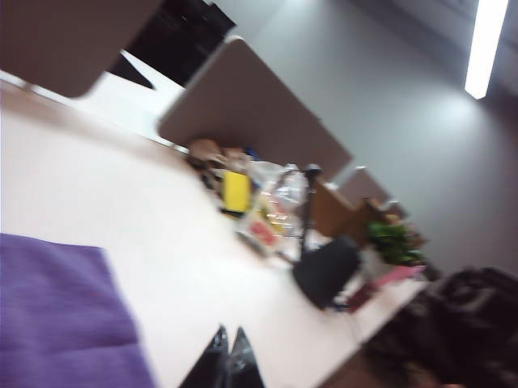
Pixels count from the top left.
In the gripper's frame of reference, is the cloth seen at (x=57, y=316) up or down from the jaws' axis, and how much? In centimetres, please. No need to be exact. down: 21
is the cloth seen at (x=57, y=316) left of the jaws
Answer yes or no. Yes
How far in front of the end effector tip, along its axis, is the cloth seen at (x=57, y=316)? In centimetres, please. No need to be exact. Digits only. 20
